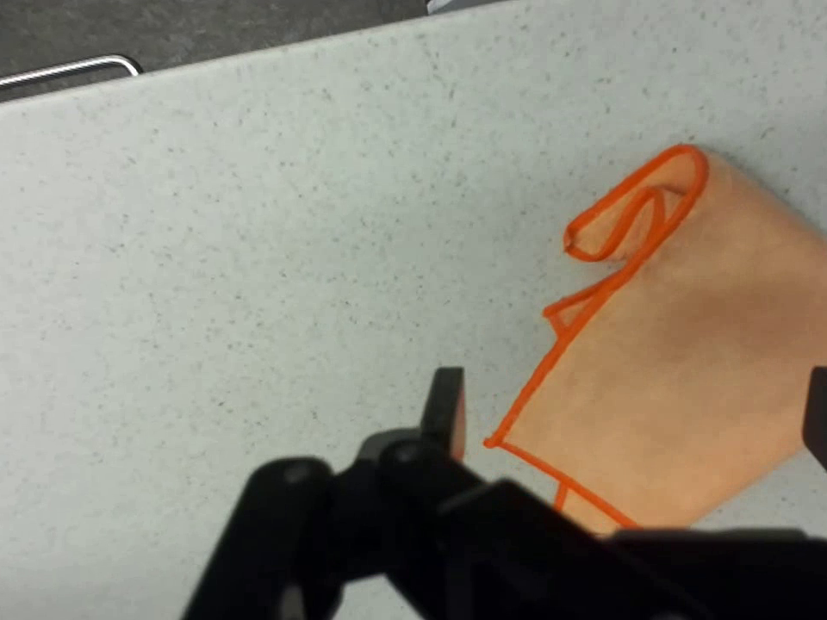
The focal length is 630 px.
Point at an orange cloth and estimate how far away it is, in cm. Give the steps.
Location: (656, 412)
Edge pixels: (532, 464), (812, 228)
Size in the image = √((812 - 532)² + (464 - 228)²) = 366 px
Actual size ≈ 18.5 cm
Distance = focal length · actual size / size in the image = 630 · 18.5 / 366 = 31.8 cm
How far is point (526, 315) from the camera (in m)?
0.315
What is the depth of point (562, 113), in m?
0.276
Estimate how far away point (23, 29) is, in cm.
107.8
